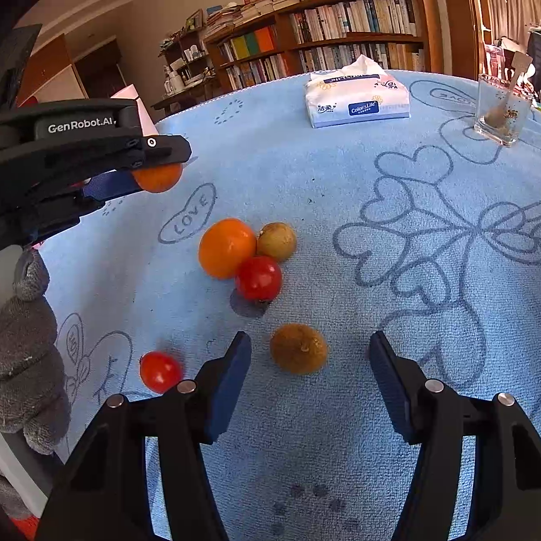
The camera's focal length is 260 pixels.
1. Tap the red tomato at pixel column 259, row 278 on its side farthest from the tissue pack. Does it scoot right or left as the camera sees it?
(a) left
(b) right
(b) right
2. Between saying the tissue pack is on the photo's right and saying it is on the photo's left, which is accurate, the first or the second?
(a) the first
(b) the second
(a) the first
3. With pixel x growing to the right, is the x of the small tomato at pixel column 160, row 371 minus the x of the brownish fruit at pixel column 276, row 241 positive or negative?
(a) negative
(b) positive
(a) negative
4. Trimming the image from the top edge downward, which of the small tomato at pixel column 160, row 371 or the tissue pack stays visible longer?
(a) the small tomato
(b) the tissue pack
(a) the small tomato
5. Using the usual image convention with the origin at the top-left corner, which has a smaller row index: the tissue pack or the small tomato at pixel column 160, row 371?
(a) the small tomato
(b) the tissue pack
(b) the tissue pack
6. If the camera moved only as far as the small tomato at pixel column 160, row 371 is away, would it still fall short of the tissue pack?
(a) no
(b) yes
(b) yes
